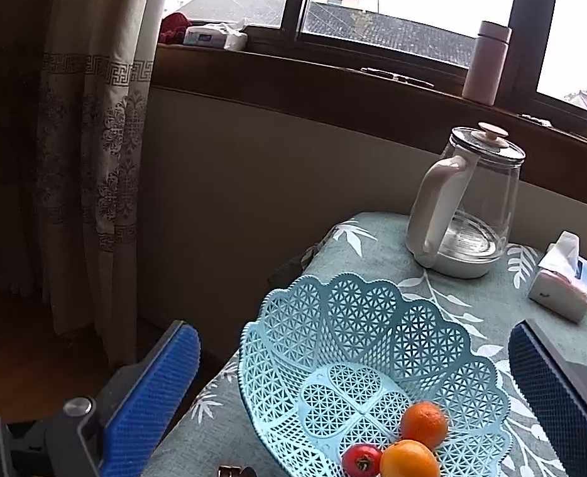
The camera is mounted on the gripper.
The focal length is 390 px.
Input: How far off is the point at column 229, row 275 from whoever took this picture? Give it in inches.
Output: about 38.6 in
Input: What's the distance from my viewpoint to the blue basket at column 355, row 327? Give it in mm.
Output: about 342 mm
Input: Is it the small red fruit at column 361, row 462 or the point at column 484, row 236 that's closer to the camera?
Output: the small red fruit at column 361, row 462
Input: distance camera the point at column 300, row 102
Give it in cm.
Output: about 74.9 cm
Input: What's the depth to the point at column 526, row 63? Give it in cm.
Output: about 66.1 cm
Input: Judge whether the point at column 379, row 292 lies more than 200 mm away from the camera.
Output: yes
